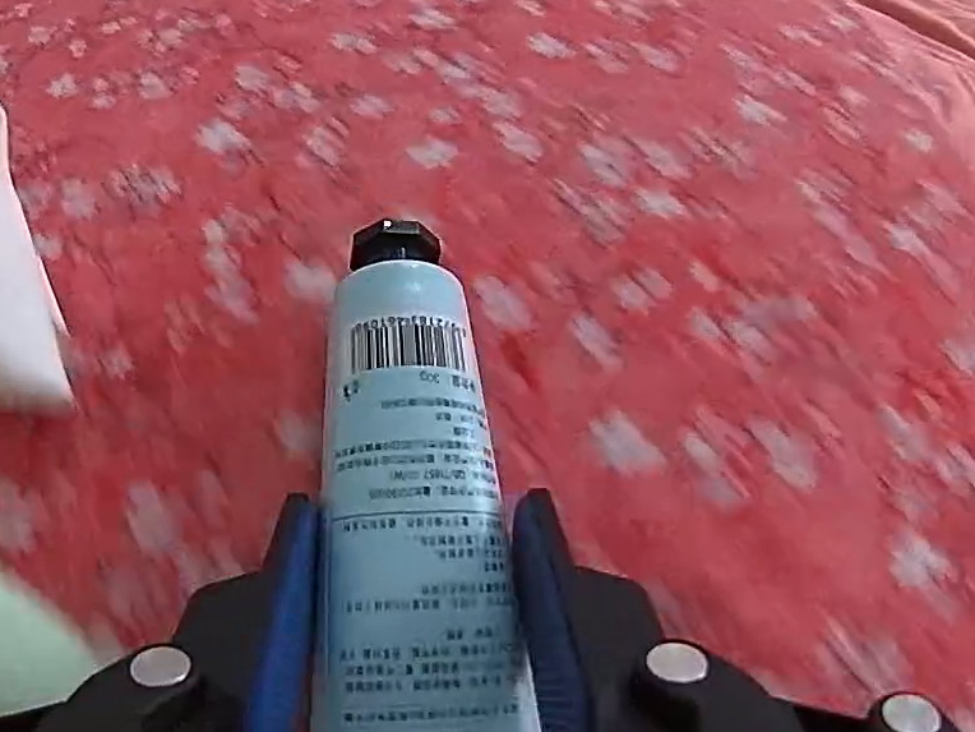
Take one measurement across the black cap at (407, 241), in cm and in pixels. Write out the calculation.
Physical size ~ 1.8 cm
Edge pixels: (352, 246), (438, 239)
Size in pixels = sqrt((438 - 352)**2 + (246 - 239)**2) = 86 px
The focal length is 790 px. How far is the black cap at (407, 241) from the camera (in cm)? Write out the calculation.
Depth = focal length * physical size / size in pixels = 790 * 1.8 / 86 = 16.5 cm
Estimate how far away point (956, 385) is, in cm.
14.9
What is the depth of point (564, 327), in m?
0.161
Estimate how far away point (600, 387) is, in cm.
15.2
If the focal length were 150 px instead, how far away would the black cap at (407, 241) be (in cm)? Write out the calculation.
Depth = focal length * physical size / size in pixels = 150 * 1.8 / 86 = 3.1 cm
